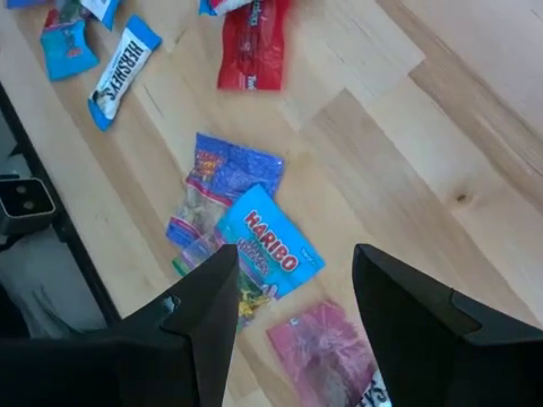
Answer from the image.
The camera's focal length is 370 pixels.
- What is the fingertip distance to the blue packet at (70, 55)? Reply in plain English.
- The gap between the jaw tips and the blue packet at (70, 55) is about 0.330 meters.
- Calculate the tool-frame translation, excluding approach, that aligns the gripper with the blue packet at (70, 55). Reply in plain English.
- In gripper coordinates, pointing the fingers straight at the blue packet at (70, 55) calls for a shift of 0.193 meters to the left and 0.063 meters up.
